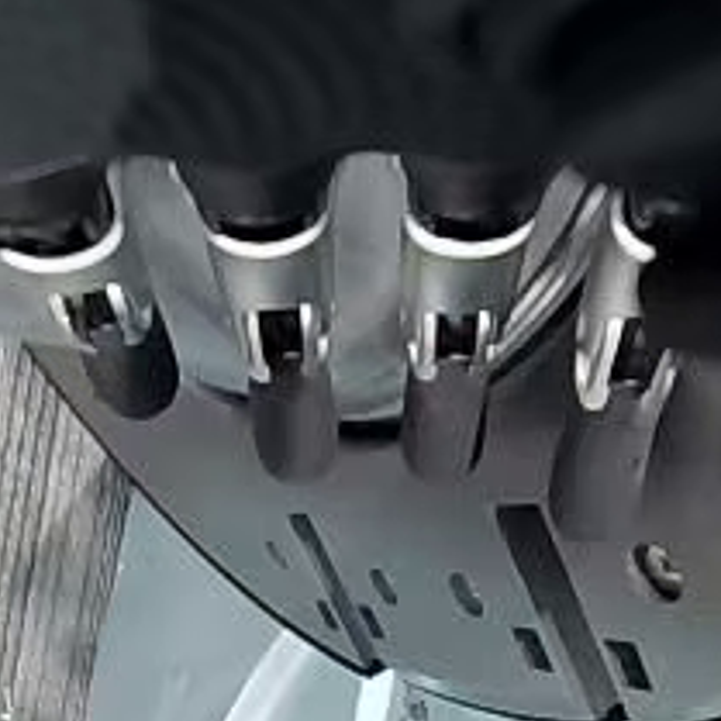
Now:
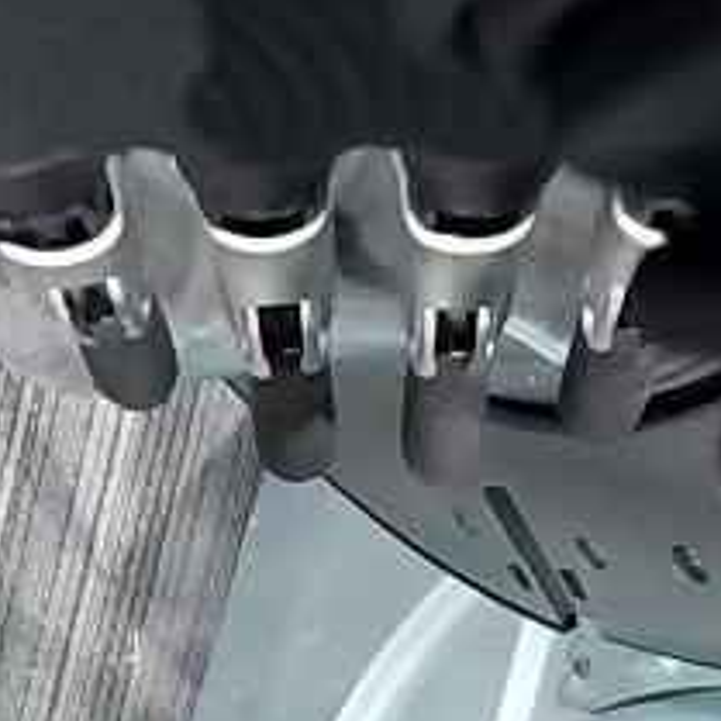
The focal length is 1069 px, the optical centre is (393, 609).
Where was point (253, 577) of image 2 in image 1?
[121, 623]
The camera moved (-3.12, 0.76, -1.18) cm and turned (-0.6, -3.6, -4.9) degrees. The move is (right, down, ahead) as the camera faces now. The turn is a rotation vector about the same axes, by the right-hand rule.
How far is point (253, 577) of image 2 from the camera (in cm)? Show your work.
Same point in image 1: (121, 623)
Lens distortion: small
Corrected for the turn = (121, 623) rotated by (0.6, 3.6, 4.9) degrees = (192, 592)
Shift in x = 192 − 253 = -61 px
Pixels from centre = 192 − 393 = -201 px
Depth = (focal length × move right − pixels from centre × move ahead) ÷ shift = (1069 × (-3.12) − (-201) × (-1.18)) ÷ (-61) = (-3335.28 − 237.18) ÷ (-61) = -3572.46 ÷ (-61) = 58.6 cm
